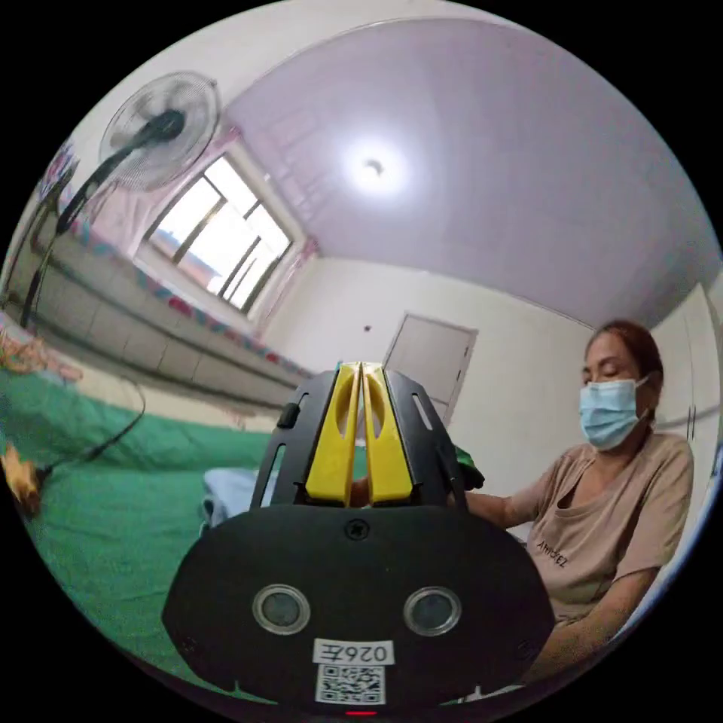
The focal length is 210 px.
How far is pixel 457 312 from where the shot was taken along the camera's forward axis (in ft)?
10.337

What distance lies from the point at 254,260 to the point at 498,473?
5.154 m

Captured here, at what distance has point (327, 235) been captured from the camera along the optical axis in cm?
364.3

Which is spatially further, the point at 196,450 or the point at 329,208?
the point at 329,208

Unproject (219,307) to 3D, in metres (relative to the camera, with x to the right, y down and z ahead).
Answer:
(-2.363, -0.981, 2.902)

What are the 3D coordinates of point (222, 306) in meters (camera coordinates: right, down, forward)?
(-2.340, -1.005, 2.952)

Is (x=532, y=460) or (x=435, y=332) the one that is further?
(x=435, y=332)

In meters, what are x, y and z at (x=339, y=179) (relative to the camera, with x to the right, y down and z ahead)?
(-0.375, -2.762, 2.376)

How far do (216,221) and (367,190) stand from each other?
238.7cm

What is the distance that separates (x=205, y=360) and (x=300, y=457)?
1.459 metres

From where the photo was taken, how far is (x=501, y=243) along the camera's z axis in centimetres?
231.3

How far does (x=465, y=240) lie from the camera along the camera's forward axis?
2.588 metres

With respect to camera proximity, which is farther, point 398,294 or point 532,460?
point 398,294

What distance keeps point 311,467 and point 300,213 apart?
14.781 feet

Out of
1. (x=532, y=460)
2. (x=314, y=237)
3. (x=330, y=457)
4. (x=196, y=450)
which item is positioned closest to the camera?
(x=330, y=457)

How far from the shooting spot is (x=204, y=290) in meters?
2.587

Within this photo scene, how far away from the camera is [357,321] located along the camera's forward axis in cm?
357.6

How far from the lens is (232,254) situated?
114.28 inches

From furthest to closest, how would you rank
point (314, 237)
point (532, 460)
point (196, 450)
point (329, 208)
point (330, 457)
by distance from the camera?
point (314, 237) → point (329, 208) → point (532, 460) → point (196, 450) → point (330, 457)

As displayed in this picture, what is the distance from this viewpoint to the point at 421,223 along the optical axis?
2.656 metres

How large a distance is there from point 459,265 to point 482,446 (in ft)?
9.191

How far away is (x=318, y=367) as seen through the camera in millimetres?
3421

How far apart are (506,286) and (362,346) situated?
8.681 feet
